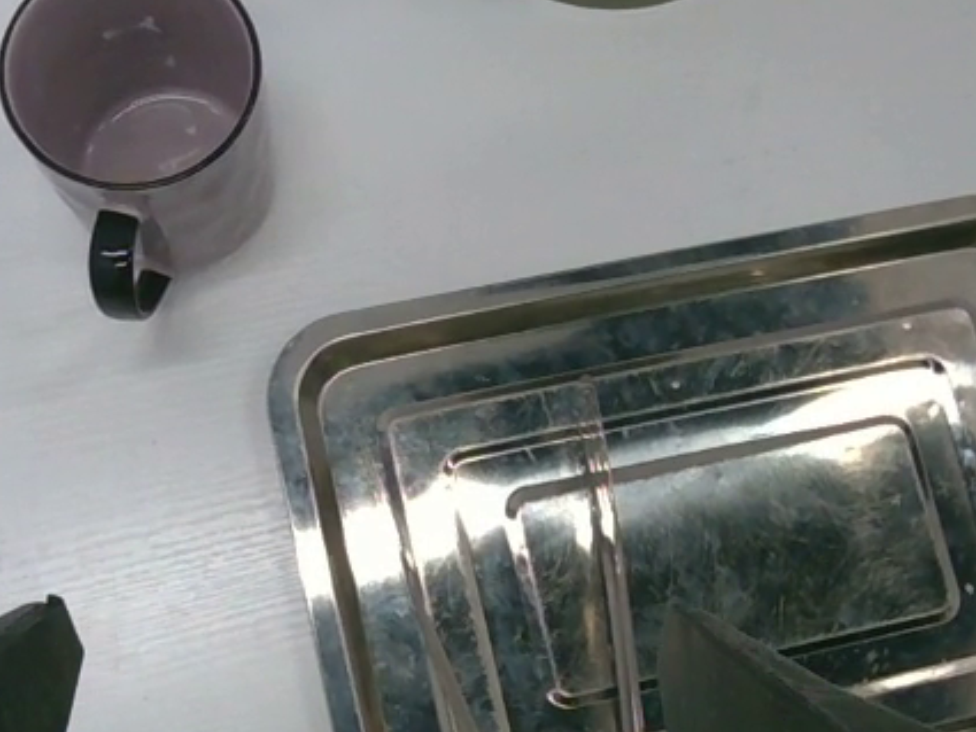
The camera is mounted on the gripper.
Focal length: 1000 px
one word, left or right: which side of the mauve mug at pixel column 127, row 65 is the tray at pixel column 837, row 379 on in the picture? right
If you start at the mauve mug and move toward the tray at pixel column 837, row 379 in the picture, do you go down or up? down
